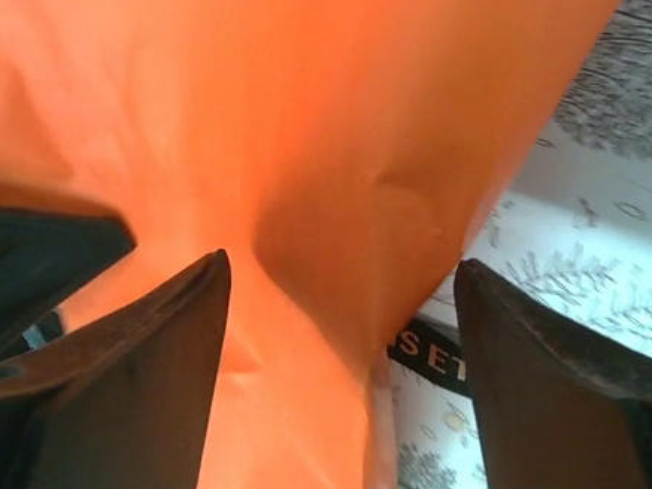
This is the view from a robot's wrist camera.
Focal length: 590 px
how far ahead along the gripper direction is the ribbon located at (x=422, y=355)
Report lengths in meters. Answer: ~0.012 m
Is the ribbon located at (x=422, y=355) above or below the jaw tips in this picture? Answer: below
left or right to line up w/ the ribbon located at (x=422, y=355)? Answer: right
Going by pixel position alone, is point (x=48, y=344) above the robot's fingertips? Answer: no
